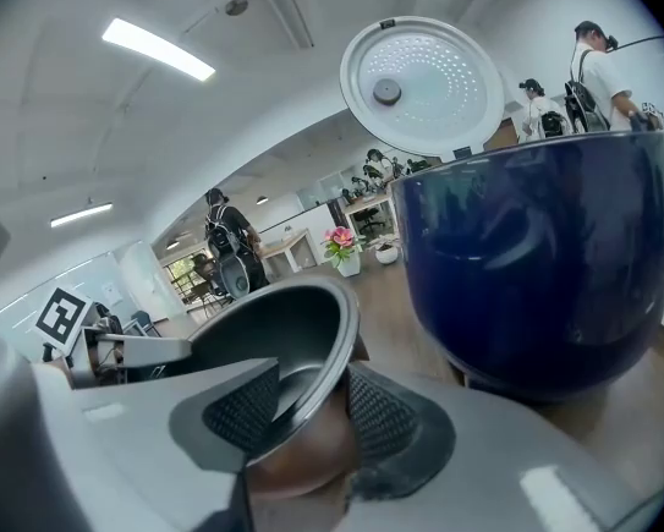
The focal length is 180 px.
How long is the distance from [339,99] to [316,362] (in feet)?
10.33

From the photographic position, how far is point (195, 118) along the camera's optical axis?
2.19 meters

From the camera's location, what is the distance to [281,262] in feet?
10.11

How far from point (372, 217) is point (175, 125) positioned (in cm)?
445.4

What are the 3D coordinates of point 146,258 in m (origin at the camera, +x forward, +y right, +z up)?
(3.460, -4.796, 0.222)

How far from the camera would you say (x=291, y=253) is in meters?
2.12

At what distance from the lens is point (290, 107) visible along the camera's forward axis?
2213 mm

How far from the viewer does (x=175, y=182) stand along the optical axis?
108.00 inches

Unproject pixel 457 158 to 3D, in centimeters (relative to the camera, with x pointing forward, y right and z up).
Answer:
(23.0, 19.1, 16.0)

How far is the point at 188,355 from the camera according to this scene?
155mm

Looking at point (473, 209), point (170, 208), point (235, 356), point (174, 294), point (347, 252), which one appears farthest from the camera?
point (174, 294)

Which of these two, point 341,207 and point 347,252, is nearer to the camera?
point 347,252

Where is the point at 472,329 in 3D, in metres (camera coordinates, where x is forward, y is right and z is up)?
(0.121, 0.108, -0.048)

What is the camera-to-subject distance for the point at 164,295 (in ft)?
12.58

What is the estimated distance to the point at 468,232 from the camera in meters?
0.10

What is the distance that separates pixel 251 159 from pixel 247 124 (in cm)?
58.5

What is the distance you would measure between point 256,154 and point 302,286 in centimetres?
319.8

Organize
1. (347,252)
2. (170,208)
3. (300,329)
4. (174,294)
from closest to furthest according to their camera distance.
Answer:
(300,329)
(347,252)
(170,208)
(174,294)

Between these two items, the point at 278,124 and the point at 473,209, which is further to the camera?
the point at 278,124

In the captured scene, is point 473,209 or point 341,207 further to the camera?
point 341,207

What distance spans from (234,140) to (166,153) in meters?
1.58

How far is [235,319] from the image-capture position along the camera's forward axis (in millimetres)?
216

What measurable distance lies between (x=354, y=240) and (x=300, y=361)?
0.36m
